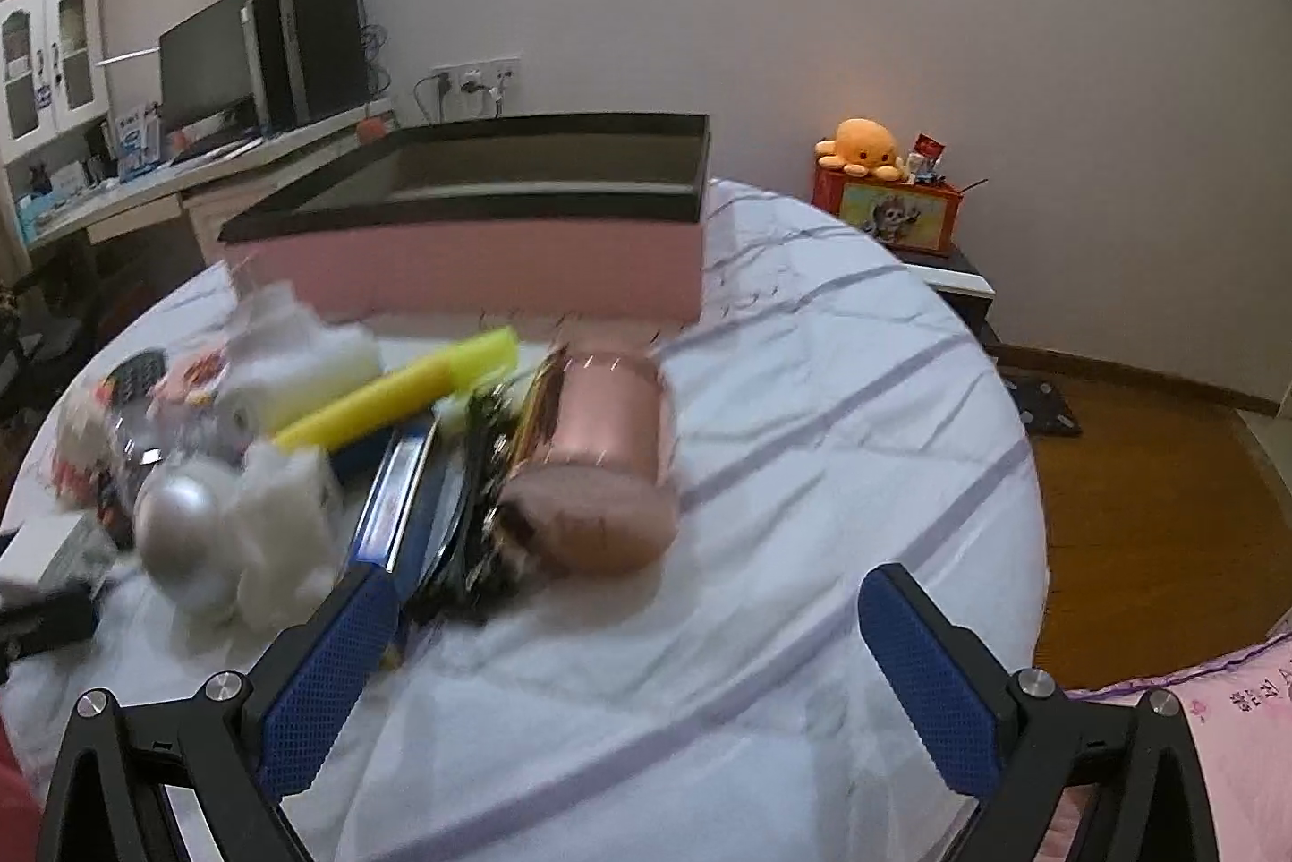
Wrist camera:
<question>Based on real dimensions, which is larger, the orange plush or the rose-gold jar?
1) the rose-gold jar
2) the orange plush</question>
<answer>2</answer>
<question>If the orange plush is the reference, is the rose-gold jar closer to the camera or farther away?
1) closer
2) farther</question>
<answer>1</answer>
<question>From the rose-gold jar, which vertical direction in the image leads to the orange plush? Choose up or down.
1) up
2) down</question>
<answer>1</answer>
